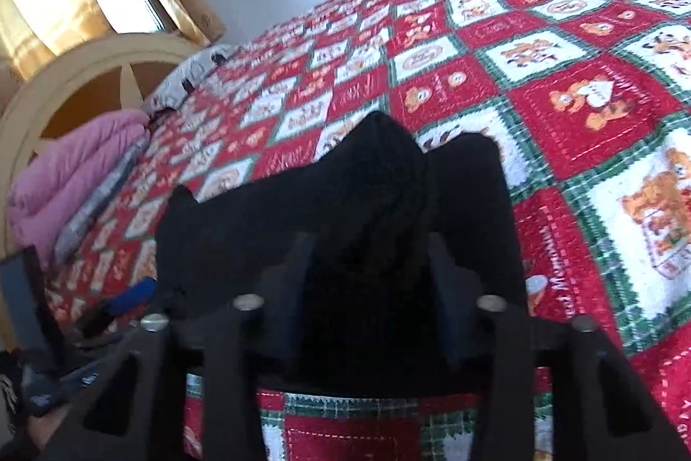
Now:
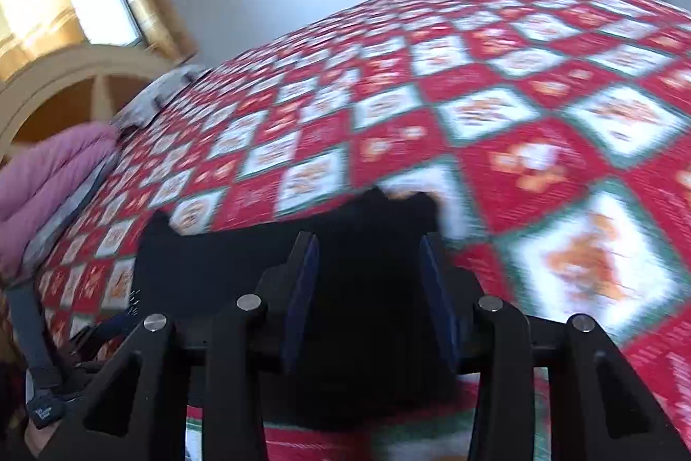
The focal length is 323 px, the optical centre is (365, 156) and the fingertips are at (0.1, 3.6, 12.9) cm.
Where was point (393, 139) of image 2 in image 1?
[436, 87]
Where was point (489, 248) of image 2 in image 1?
[553, 193]
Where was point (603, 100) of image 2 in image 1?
[657, 37]
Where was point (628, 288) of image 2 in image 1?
out of view
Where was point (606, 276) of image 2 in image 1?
[689, 220]
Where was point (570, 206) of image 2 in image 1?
[639, 144]
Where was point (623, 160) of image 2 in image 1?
[689, 95]
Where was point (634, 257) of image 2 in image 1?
out of view
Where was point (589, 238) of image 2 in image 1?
[665, 177]
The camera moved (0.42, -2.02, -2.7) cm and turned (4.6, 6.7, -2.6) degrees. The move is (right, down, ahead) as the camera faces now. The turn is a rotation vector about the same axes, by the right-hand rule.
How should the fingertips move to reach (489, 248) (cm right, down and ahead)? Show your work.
Match in image 1: (553, 193)
Lens distortion: too large to triangulate
Depth ≈ 17.9 cm
Right of the camera ≈ 7.5 cm
Down from the camera ≈ 5.5 cm
From the fingertips = (right, down, depth) − fingertips = (7.5, 5.5, 17.9) − (0.1, 3.6, 12.9) = (7.4, 1.9, 5.0) cm
Would closing now pinch that exact spot? no
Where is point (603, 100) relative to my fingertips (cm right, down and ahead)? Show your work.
Match in image 1: (657, 37)
Lens distortion: too large to triangulate
Depth ≈ 21.7 cm
Right of the camera ≈ 20.3 cm
Down from the camera ≈ -4.8 cm
From the fingertips = (right, down, depth) − fingertips = (20.3, -4.8, 21.7) − (0.1, 3.6, 12.9) = (20.2, -8.4, 8.8) cm
Would closing now pinch that exact spot? no
